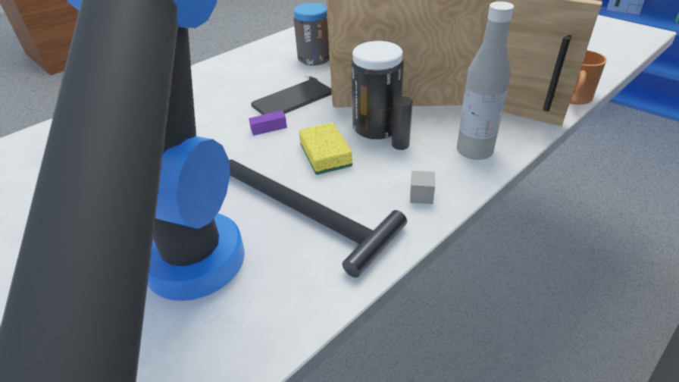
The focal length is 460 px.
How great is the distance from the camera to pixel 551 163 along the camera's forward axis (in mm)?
1763

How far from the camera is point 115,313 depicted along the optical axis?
25.8 cm

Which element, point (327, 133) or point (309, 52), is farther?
point (309, 52)

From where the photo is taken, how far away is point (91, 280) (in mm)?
255

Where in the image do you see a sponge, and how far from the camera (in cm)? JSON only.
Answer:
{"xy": [325, 148], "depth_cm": 72.3}

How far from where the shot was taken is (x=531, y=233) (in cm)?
148.9

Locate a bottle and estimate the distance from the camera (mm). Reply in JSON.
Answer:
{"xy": [486, 88], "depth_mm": 652}

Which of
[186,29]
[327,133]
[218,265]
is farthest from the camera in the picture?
[327,133]

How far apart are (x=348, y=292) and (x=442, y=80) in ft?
1.525

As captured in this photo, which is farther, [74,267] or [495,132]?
[495,132]

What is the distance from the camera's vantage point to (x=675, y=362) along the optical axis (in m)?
0.875

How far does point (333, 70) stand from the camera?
2.710ft

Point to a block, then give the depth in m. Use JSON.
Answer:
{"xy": [267, 123], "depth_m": 0.806}

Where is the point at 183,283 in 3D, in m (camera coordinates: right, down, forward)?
(-0.179, 0.105, 0.523)

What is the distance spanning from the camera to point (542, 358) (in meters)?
1.158

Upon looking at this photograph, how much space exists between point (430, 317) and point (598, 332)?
1.434 feet

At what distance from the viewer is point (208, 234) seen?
53.9 centimetres

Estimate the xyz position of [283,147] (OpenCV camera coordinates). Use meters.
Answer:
(-0.095, -0.074, 0.780)

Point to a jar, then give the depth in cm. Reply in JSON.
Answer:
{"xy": [375, 87], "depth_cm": 71.7}

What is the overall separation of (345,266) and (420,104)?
42.4 centimetres

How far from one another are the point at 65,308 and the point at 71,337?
0.053 ft
